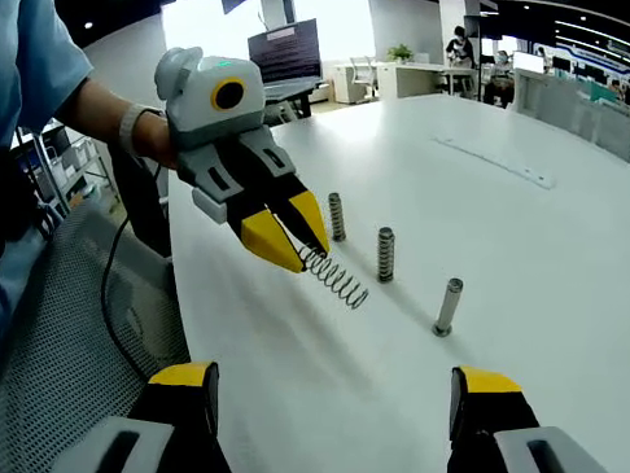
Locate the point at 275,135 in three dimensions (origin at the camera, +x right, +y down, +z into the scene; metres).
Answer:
(-0.114, -0.286, 0.737)

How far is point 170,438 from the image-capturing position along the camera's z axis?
7.2 cm

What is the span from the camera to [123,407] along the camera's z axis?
0.149m

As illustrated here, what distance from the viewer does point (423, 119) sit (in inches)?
27.68

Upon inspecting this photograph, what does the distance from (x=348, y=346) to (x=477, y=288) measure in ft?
0.460

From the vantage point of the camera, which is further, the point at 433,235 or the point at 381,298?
the point at 433,235

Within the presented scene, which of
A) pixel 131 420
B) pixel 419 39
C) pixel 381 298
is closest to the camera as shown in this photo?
pixel 131 420

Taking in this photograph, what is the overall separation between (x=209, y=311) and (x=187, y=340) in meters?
0.040

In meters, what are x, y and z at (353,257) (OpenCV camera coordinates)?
(0.042, 0.023, 0.299)

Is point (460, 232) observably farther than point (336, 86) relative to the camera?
No

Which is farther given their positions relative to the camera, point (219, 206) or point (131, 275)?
point (131, 275)

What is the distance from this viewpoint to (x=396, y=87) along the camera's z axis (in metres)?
3.199

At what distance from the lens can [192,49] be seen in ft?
0.538

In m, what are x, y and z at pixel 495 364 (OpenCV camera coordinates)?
(0.145, 0.104, 0.169)

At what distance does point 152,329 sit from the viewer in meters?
0.254

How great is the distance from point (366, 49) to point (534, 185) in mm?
4780

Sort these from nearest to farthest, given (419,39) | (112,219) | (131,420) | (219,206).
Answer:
(131,420), (219,206), (112,219), (419,39)

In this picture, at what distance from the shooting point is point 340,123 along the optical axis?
0.735 m

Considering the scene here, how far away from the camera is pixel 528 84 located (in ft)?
3.752

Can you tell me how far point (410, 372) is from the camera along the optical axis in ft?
0.607

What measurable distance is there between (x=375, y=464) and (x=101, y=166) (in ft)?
14.318

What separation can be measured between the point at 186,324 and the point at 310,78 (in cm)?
91.3

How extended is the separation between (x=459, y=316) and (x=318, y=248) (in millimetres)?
145
